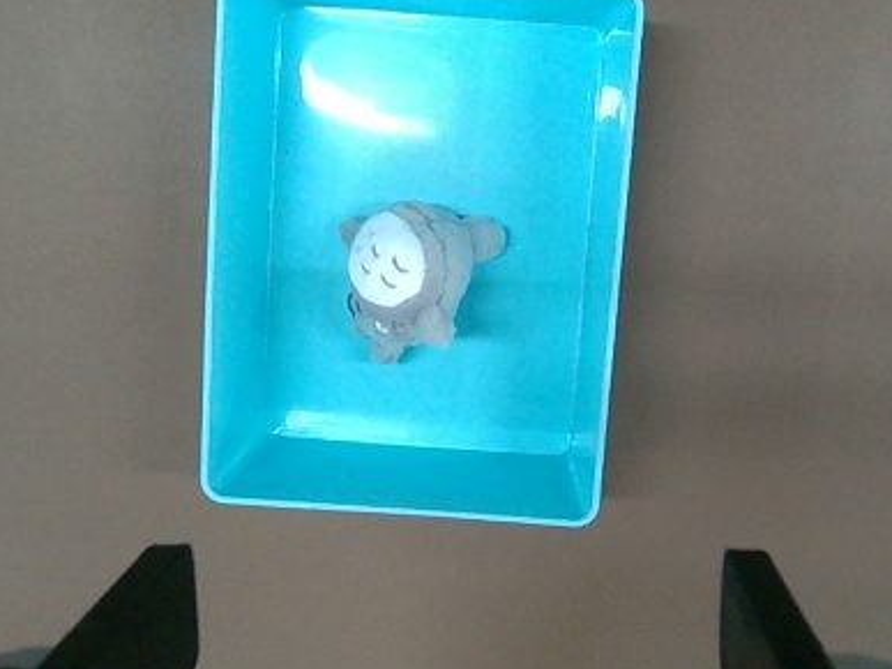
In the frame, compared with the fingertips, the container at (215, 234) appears higher.
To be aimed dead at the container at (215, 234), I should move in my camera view up.
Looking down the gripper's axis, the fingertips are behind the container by 0.366 m.
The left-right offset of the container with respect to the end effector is 0.166 m left.
